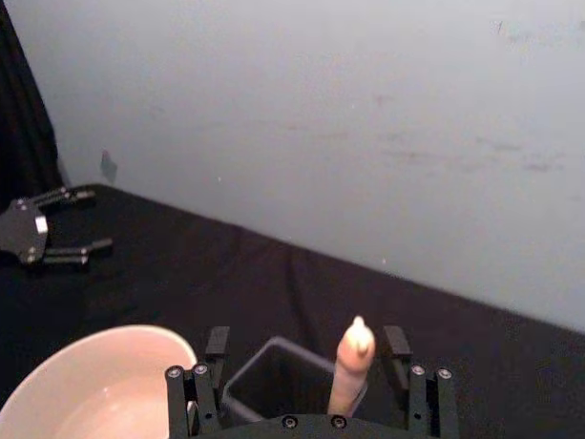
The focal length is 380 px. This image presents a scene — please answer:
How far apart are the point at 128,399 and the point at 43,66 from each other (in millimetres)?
768

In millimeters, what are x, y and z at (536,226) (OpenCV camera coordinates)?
(243, 7, 372)

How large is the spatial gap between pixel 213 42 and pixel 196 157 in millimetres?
188

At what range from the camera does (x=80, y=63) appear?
69.9 centimetres

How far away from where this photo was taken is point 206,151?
1.963 feet

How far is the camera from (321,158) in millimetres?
484

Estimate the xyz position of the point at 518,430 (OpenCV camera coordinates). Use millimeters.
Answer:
(177, 166, 293)

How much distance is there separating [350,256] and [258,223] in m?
0.162

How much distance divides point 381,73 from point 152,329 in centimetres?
33.6

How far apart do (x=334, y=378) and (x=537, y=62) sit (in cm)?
31.5

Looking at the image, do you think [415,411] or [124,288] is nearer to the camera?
[415,411]

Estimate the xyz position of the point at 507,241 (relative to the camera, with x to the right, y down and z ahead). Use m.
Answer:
(0.226, 0.024, 0.394)

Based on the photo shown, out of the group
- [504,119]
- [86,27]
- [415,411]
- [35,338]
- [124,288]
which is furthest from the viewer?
[86,27]

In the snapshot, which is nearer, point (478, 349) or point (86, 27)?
point (478, 349)

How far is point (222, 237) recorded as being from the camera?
0.585 meters

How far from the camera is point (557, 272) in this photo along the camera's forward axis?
1.241 feet

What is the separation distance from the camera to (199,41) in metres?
0.518

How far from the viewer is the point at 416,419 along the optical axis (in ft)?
0.377

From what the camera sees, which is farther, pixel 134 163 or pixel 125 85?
pixel 134 163

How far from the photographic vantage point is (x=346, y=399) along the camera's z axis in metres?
0.183

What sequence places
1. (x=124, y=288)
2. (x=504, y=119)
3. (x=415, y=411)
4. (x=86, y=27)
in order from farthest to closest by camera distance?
(x=86, y=27)
(x=124, y=288)
(x=504, y=119)
(x=415, y=411)

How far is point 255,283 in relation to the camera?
47.6 centimetres

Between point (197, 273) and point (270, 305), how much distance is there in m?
0.125
